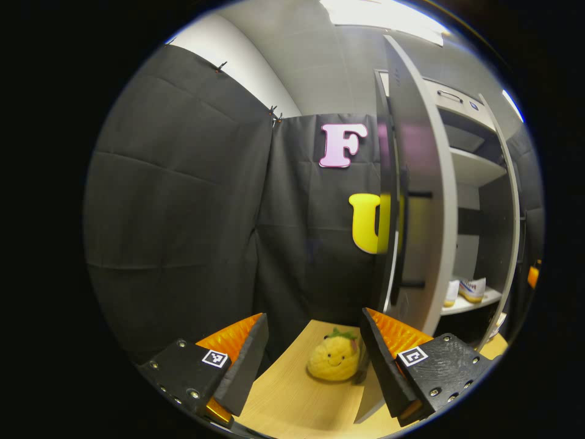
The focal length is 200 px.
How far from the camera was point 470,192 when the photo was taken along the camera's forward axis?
0.545 m

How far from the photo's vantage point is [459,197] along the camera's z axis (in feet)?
1.850

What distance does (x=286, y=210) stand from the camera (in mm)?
1218

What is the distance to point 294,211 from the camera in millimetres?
1205

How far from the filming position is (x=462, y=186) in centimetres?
55.8

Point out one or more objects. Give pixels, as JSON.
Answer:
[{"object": "yellow plush fruit", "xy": [334, 358]}]

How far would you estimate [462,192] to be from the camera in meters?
0.559

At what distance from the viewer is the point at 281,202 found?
4.030 feet

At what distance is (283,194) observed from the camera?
1.229m
